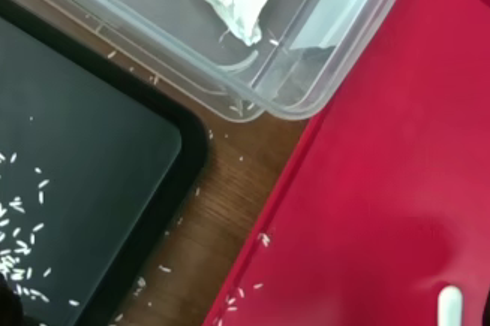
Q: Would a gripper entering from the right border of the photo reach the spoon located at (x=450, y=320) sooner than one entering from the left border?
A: yes
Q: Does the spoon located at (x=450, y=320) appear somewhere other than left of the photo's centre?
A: yes
